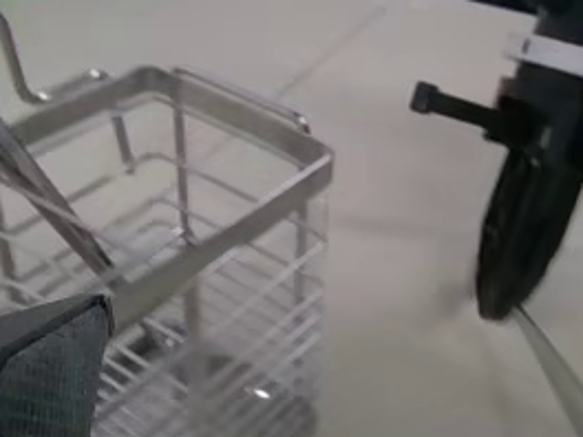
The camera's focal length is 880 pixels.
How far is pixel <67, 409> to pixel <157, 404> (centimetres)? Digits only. 20.9
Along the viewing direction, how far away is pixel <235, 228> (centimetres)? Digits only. 23.2
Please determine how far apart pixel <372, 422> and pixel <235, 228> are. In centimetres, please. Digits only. 14.7
